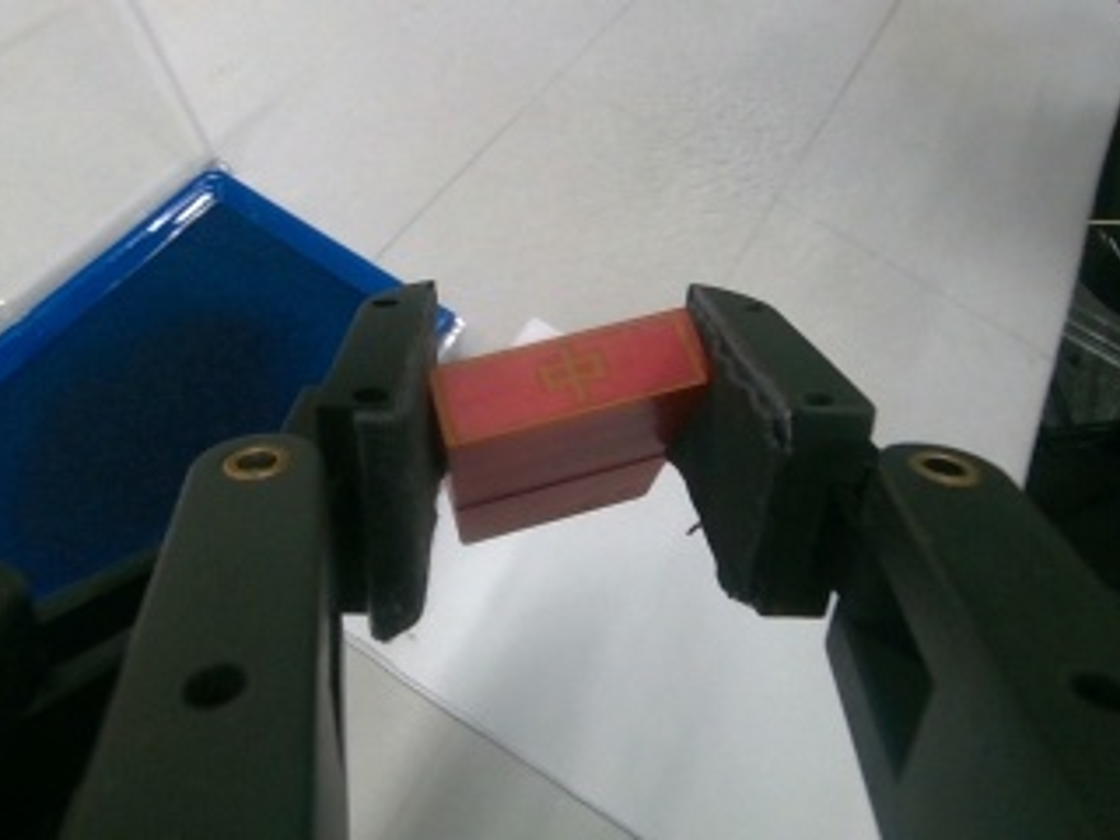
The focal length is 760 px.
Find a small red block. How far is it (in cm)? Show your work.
Location: (565, 421)
Opposite edges: (449, 455), (697, 393)
Size in pixels = sqrt((697 - 449)**2 + (455 - 393)**2) = 256 px
Actual size ~ 3.4 cm
Distance = focal length * actual size / size in pixels = 760 * 3.4 / 256 = 10.1 cm
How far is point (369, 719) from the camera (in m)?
0.167
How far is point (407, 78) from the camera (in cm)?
26.7
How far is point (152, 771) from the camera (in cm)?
4.7
